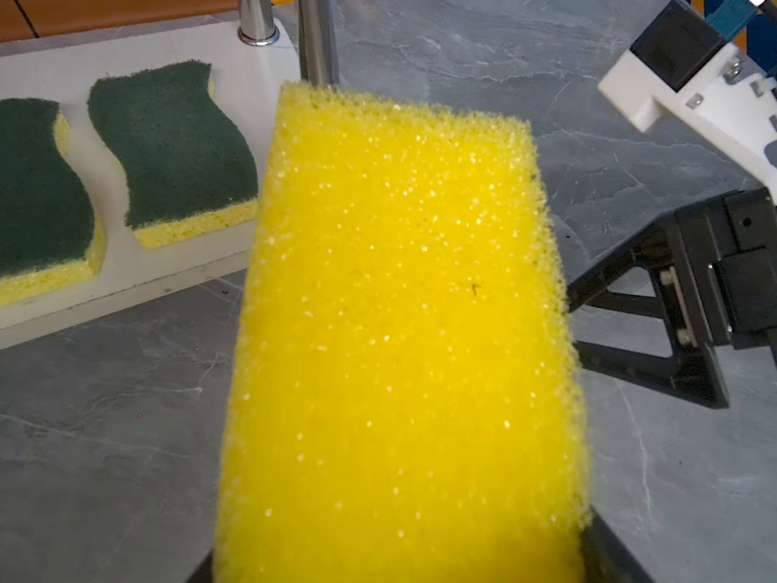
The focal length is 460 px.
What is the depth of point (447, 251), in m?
0.10
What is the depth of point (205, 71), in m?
0.29
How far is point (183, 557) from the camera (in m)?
0.24
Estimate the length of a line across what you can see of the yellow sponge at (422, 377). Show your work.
Physical size ~ 6.6 cm
Opposite edges: (234, 377), (574, 377)
Size in pixels = 574 - 234 = 340 px
